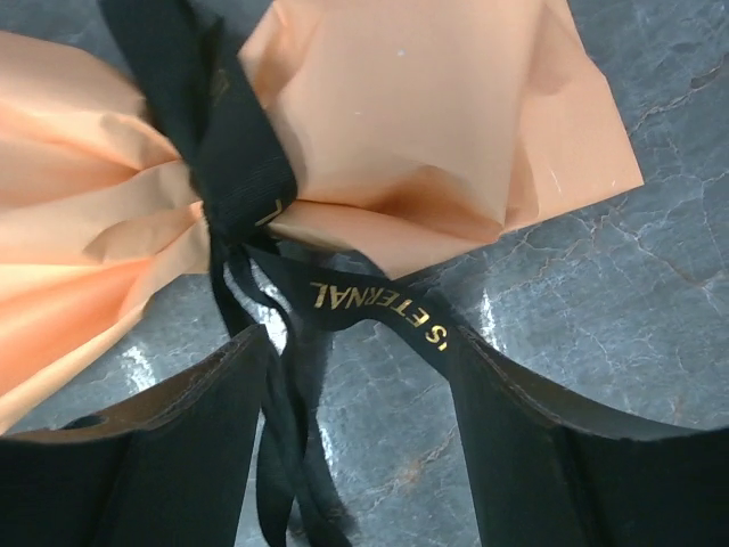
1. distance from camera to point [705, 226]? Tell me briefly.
The estimated depth of point [705, 226] from the camera is 179 mm.
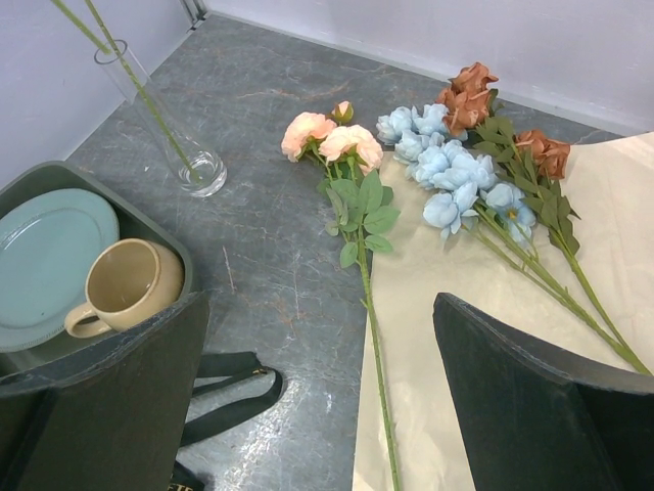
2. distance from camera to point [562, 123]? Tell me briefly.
The estimated depth of point [562, 123] from the camera is 512 mm.
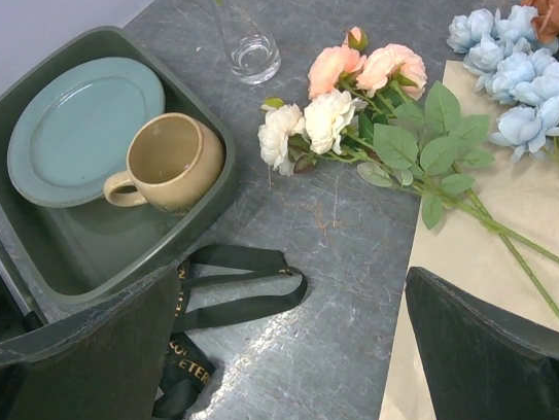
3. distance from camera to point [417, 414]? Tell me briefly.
The estimated depth of point [417, 414] from the camera is 339 mm.
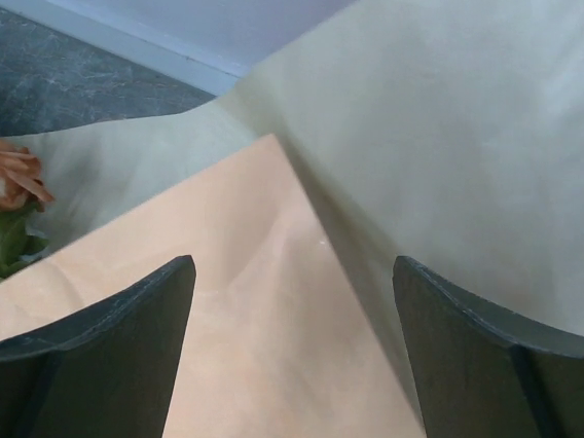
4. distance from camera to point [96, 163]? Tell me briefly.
The estimated depth of point [96, 163] from the camera is 291 mm.
